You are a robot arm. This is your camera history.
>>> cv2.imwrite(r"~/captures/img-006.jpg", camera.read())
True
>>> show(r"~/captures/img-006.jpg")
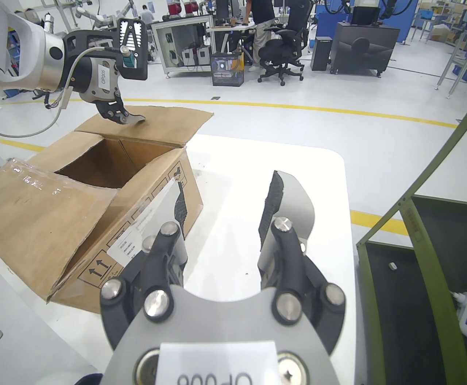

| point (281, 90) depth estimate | 241 cm |
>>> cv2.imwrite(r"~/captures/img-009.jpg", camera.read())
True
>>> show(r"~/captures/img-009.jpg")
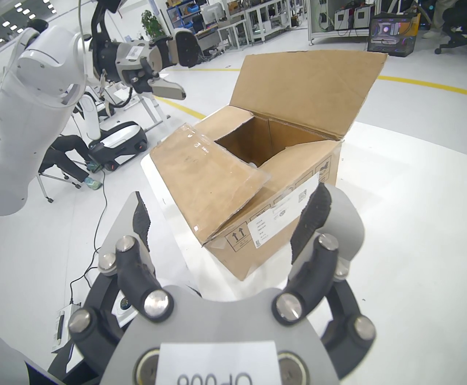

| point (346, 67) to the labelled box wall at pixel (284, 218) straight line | 24 cm |
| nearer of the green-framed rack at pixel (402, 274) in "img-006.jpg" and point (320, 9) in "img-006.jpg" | the green-framed rack at pixel (402, 274) in "img-006.jpg" |
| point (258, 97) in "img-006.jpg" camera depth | 232 cm |
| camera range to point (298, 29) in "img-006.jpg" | 226 cm |
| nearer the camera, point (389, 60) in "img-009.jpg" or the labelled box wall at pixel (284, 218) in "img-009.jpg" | the labelled box wall at pixel (284, 218) in "img-009.jpg" |
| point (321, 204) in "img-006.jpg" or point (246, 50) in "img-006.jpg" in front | point (321, 204) in "img-006.jpg" |
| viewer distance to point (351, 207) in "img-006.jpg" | 105 cm |
